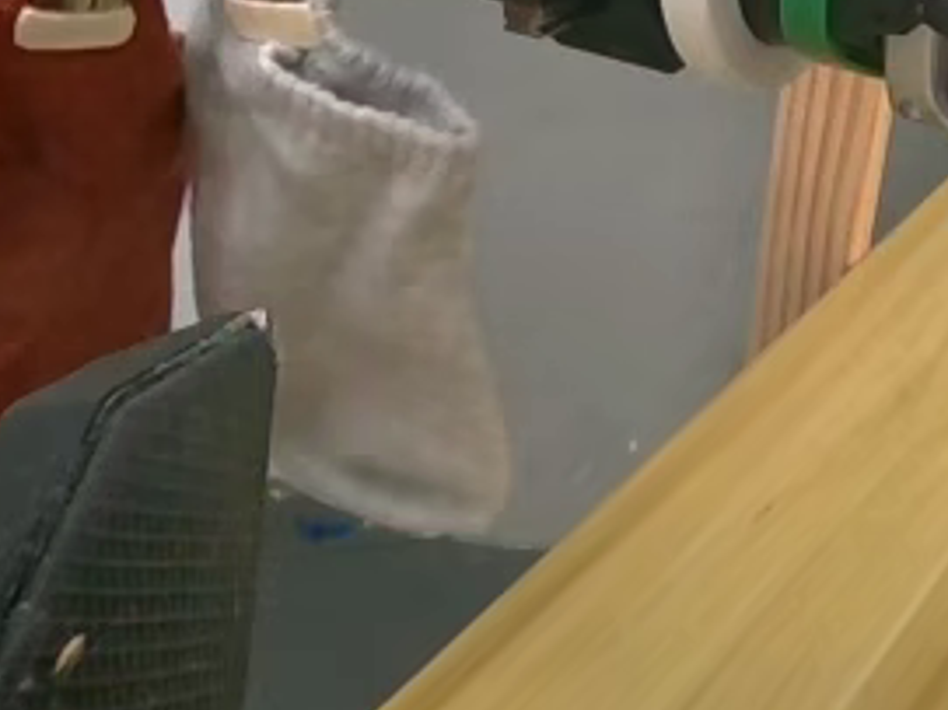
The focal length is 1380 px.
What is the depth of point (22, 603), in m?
0.067
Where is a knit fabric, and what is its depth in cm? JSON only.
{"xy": [50, 152], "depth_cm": 26.3}
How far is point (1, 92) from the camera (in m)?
0.254
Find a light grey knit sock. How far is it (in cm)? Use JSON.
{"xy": [309, 159], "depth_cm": 26.9}
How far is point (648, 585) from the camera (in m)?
0.418
